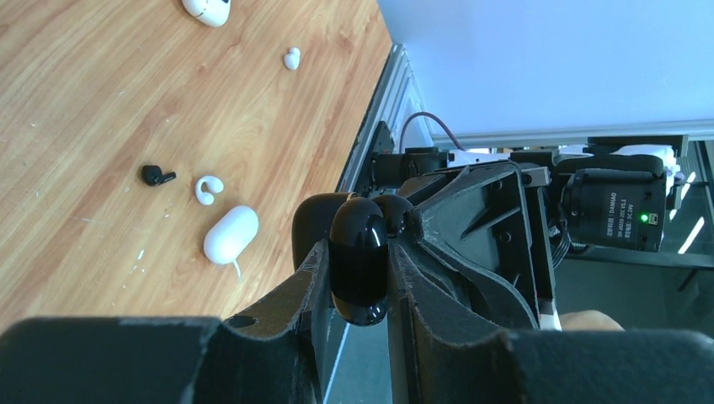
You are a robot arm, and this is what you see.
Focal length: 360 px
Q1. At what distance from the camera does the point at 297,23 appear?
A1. Maybe 0.466 m.

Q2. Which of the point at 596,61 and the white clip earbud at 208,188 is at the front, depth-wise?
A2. I'd say the white clip earbud at 208,188.

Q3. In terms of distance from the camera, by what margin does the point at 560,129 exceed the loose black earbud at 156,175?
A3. About 0.567 m.

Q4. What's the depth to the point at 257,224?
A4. Looks like 0.387 m.

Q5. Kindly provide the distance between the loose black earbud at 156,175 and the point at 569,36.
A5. 0.733 m

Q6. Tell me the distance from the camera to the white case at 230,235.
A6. 0.350 m, roughly.

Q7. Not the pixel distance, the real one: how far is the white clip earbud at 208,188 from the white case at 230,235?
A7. About 0.049 m, straight-line.

